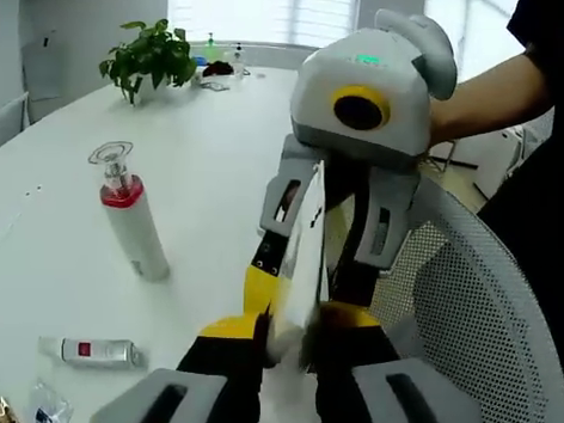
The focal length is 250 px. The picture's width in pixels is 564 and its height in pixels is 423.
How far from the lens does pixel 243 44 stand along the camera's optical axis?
1944 millimetres

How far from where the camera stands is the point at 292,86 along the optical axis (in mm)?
1160

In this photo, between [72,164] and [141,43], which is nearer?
[72,164]

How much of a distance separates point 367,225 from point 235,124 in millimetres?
619

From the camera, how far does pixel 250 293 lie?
5.25 inches

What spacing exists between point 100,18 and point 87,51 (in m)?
0.412

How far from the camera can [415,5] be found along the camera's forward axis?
5.176ft

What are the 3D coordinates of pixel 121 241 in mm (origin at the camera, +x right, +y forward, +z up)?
(-168, 226, -35)

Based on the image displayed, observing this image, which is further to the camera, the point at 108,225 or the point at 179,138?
the point at 179,138

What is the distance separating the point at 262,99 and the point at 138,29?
2044 mm

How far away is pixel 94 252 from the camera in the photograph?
0.938ft

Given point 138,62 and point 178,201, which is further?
point 138,62

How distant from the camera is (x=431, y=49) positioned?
0.086 m

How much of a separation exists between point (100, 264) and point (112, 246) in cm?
3.6

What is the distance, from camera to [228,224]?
14.55 inches

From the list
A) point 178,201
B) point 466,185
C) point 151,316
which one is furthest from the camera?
point 466,185

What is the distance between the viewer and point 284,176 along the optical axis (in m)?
0.153

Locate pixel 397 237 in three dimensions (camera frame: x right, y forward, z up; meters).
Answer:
(0.064, 0.129, -0.015)

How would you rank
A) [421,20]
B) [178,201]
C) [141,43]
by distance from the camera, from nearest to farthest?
[421,20] → [178,201] → [141,43]

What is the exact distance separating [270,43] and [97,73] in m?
1.932

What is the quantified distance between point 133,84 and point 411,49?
3.176 feet

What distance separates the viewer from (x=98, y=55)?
1.772 m

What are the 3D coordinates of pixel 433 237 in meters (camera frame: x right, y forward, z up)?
(0.143, 0.209, -0.027)
